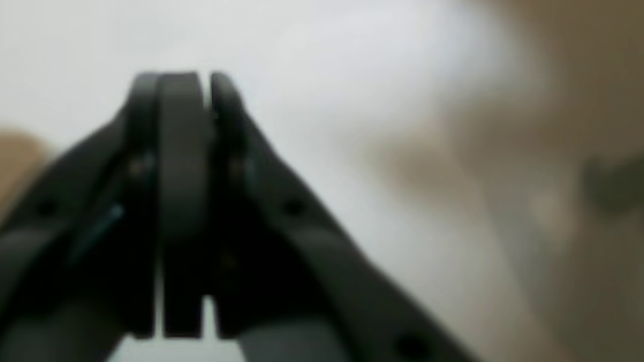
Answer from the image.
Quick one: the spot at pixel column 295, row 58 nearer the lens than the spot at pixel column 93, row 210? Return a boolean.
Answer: False
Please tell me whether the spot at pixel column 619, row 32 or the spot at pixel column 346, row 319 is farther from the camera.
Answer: The spot at pixel column 619, row 32
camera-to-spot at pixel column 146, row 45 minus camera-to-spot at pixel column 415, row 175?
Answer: -1 inch
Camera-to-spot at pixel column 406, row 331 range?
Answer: 3 inches
